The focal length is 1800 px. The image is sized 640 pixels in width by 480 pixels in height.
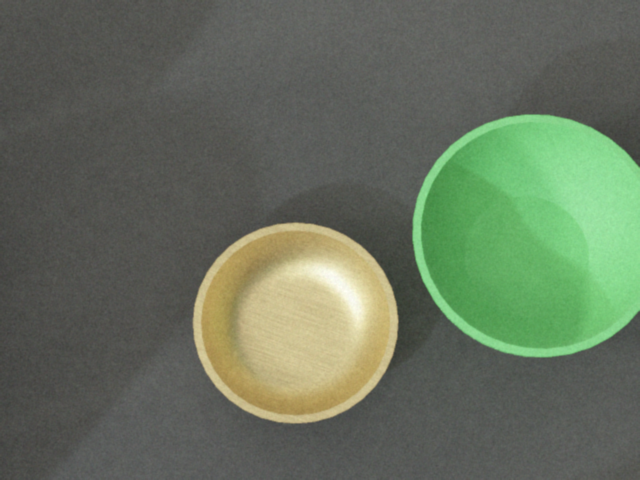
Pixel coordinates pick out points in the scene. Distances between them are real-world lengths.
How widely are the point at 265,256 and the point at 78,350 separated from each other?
0.083 metres

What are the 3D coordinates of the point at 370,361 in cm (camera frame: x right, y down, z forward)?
(2.0, 4.7, 70.4)

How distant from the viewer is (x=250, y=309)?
0.718m

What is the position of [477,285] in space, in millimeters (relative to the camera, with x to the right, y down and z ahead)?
(63, 18, 722)

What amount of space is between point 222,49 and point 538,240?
0.503 feet

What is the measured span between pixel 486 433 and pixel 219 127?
6.53 inches

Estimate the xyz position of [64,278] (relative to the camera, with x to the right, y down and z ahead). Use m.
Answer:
(-0.103, 0.015, 0.725)

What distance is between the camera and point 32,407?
0.712 meters

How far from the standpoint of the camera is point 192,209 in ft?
2.405

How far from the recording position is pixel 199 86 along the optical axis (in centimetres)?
74.6

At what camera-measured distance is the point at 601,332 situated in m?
0.682

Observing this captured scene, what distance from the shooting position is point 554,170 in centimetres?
72.4

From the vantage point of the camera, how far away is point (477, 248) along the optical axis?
28.57 inches

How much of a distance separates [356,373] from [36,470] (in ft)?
0.429

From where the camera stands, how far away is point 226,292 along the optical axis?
713mm

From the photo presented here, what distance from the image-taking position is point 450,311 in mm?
683

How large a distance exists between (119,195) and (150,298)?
0.045 meters

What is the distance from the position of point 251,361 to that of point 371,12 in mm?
158
